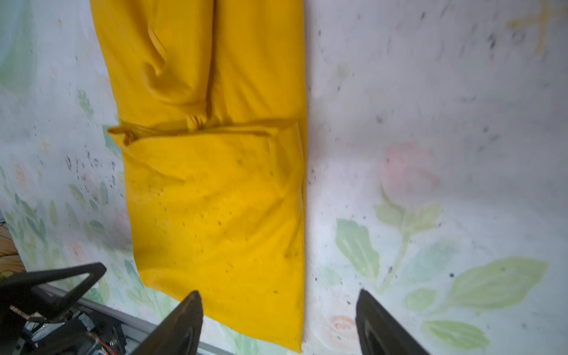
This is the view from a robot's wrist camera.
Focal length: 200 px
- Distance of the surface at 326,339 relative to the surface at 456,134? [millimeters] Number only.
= 195
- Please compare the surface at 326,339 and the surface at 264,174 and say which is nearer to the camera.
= surface at 264,174
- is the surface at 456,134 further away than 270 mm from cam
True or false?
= false
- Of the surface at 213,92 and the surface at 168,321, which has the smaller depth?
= surface at 168,321
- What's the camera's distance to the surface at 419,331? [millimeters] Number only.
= 156
